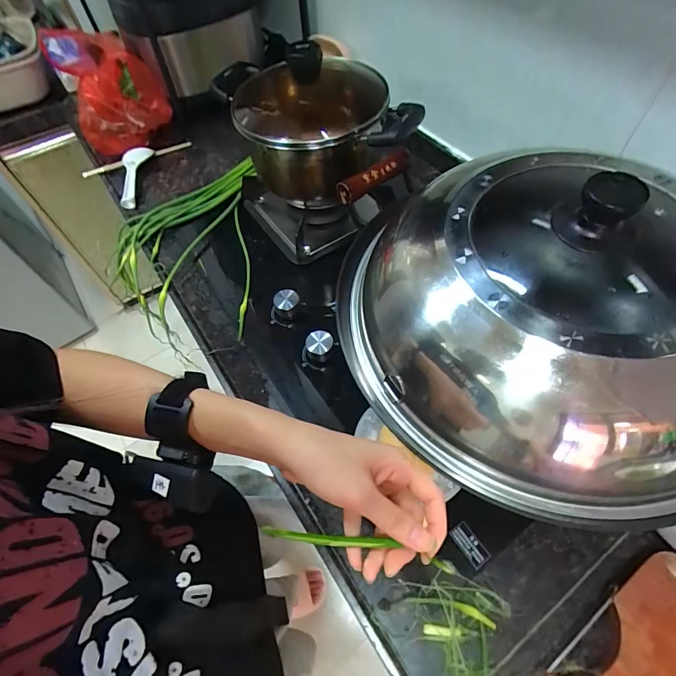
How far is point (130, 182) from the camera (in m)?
0.74
